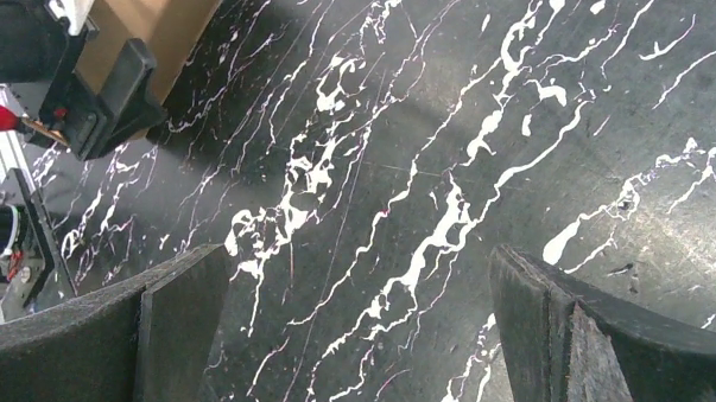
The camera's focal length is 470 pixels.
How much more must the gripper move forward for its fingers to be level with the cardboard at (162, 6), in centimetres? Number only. 26.2
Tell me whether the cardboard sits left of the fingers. Yes.
